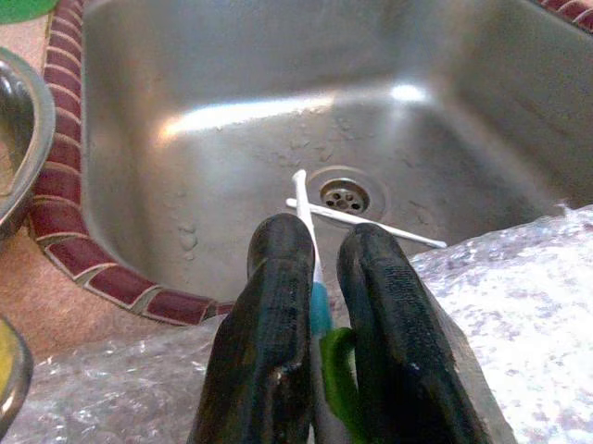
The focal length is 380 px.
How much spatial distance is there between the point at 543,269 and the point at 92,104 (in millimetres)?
236

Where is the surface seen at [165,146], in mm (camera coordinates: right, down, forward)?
(-126, -70, 358)

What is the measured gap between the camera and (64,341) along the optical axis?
0.350 feet

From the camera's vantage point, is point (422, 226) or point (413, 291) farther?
point (422, 226)

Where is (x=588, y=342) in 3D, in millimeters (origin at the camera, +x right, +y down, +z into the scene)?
(84, 36, 106)

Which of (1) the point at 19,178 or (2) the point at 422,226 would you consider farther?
(2) the point at 422,226

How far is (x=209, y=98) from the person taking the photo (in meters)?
0.393

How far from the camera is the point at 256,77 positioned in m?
0.401

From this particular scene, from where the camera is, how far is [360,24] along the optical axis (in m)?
0.400

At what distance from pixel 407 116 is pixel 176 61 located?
27.7 centimetres

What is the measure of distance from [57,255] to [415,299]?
0.119m

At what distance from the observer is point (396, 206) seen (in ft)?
1.236

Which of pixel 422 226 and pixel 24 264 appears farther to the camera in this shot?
pixel 422 226

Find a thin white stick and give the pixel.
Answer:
(304,198)

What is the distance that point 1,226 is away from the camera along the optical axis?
0.352ft

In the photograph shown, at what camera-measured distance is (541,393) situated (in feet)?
0.307

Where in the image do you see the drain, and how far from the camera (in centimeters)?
(343, 196), 38.1 centimeters

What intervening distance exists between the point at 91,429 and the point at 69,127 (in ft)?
0.468

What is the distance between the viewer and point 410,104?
18.47 inches
